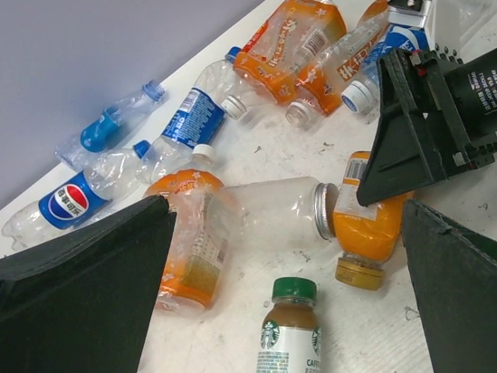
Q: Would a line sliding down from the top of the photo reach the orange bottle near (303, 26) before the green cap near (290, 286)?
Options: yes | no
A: yes
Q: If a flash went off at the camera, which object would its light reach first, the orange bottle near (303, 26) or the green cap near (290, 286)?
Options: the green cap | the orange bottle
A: the green cap
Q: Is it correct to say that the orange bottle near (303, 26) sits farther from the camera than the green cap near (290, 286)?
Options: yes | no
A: yes
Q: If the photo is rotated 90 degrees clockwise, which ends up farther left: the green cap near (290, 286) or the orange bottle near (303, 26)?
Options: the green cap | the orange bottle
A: the green cap
